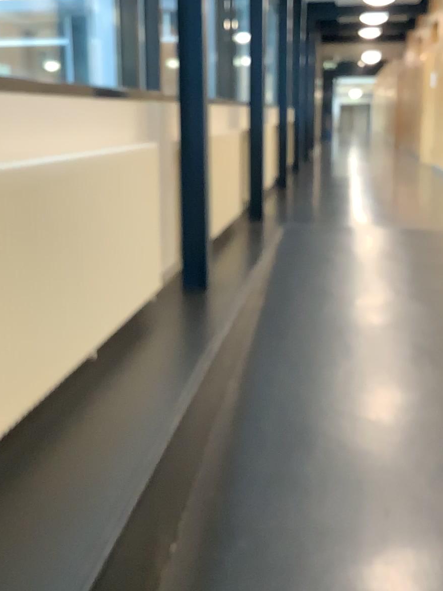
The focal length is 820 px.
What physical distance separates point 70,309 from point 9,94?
760 mm

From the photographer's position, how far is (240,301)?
4466 millimetres

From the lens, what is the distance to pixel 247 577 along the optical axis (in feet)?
8.20

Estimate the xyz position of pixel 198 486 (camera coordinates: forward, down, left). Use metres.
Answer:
(3.02, 0.70, 0.09)

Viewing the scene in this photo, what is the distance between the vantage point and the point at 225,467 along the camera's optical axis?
3.15 m

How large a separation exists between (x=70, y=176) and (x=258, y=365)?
1.67 meters

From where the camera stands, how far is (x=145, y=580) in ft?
7.56

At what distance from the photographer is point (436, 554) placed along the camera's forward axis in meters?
2.60

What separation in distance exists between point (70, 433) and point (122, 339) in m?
1.05

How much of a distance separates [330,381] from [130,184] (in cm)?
132

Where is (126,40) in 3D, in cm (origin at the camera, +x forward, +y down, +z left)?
(435, -136, 51)

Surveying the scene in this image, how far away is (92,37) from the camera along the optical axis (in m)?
4.13

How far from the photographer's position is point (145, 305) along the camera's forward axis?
167 inches

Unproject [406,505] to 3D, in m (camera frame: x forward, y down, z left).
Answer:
(2.87, 0.73, -0.64)

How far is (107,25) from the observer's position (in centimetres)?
421

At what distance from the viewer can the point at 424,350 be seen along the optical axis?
4277 millimetres
